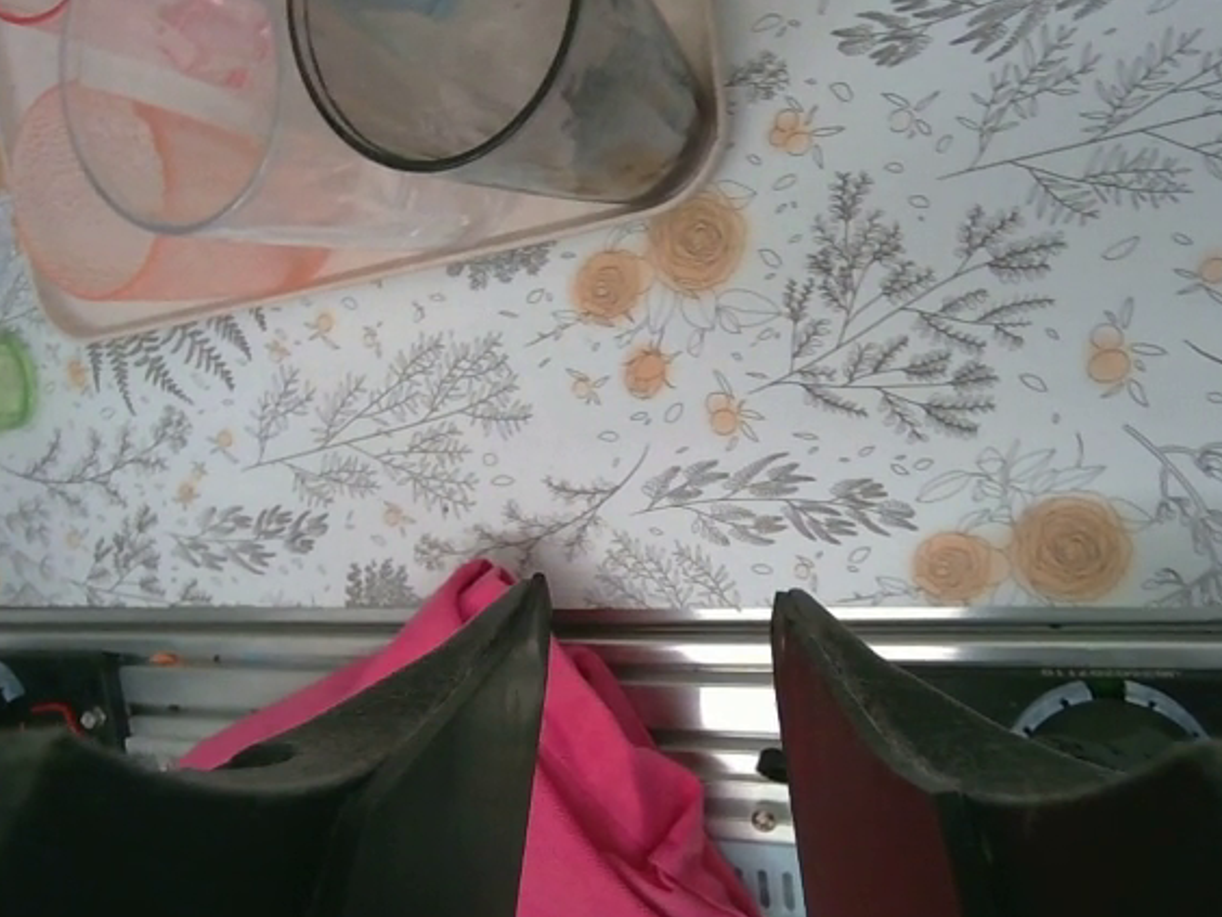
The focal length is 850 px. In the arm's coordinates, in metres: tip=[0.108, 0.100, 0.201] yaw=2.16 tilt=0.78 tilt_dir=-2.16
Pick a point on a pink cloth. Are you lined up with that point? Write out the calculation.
Pink cloth: pixel (633, 905)
Where the gripper would land if lowered straight down: (846, 467)
Error right in the image ~ -0.067 m
Error up in the image ~ -0.167 m
Image right, in the arm's axes = (cos(yaw), sin(yaw)) = (cos(2.16), sin(2.16)) = (-0.556, 0.831)
Image up, in the arm's axes = (-sin(yaw), cos(yaw)) = (-0.831, -0.556)
Move = error right * image right + error up * image up = -0.067 * (-0.556, 0.831) + (-0.167) * (-0.831, -0.556) = (0.176, 0.037) m
Target = tip + move = (0.108, 0.100) + (0.176, 0.037) = (0.284, 0.137) m
Distance to move = sqrt(0.176**2 + 0.037**2) = 0.180 m
Lined up (within 0.02 m)? 0.180 >= 0.02, so no
